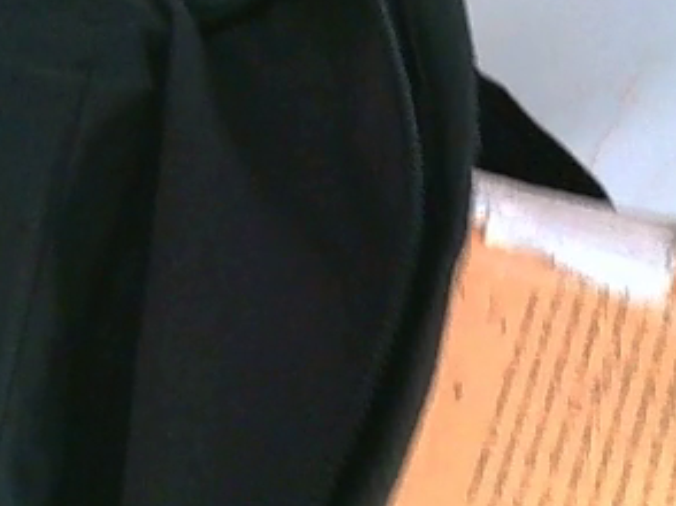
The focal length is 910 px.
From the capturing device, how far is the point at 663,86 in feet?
1.64

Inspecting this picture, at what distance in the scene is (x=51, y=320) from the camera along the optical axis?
0.925ft

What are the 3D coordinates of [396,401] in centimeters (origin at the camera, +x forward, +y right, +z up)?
(16.7, 1.1, -2.8)

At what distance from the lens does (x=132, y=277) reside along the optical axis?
0.971 feet

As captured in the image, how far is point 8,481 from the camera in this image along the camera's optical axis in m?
0.27

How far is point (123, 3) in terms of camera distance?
0.32 m

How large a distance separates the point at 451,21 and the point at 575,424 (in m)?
0.09

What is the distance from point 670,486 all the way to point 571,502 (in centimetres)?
2.1

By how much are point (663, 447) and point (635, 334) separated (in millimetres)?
25

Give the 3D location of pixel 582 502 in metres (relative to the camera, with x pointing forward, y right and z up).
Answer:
(0.189, 0.052, -0.053)

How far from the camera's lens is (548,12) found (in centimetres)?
48.9

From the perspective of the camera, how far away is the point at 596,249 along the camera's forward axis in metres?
0.20

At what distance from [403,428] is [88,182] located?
170 mm

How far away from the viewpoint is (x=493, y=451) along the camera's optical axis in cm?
19.3

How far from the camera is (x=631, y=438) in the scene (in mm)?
192

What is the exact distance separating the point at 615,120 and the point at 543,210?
30.1cm

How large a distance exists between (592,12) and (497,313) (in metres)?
0.34

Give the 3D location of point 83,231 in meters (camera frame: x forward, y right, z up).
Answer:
(0.294, -0.082, 0.007)

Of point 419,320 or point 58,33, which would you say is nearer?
point 419,320
